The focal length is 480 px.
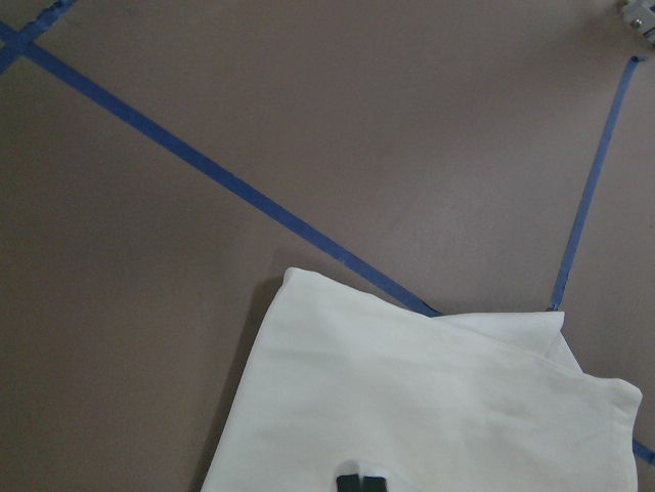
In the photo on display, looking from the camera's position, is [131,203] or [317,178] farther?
[317,178]

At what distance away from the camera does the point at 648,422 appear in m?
0.362

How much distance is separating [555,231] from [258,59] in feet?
0.858

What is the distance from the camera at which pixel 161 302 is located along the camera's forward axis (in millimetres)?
268

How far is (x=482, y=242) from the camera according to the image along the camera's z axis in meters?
0.352

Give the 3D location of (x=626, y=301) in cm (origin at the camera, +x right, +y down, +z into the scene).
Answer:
(24.3, 4.3, 38.6)

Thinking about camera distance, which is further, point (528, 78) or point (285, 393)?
point (528, 78)

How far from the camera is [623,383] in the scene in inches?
13.63

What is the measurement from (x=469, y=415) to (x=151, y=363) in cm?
19.5

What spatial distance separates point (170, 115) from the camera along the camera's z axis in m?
0.297

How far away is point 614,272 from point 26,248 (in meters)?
0.419

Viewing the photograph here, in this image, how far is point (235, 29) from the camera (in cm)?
32.8

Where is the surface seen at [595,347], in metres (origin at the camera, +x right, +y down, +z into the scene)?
(0.204, 0.076, 0.363)

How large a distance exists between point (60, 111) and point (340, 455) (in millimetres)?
254

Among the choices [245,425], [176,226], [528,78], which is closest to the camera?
[245,425]

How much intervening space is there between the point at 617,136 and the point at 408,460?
0.347 meters

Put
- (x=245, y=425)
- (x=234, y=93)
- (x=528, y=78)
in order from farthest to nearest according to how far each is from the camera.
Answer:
(x=528, y=78), (x=234, y=93), (x=245, y=425)

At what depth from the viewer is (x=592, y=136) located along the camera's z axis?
0.421 m

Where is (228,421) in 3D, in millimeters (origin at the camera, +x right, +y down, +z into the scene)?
(-54, 93, 257)

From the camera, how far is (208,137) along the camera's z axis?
0.302 m

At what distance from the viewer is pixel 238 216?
0.968 feet

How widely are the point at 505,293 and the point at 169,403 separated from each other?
9.38 inches

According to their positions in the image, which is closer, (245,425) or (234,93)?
(245,425)
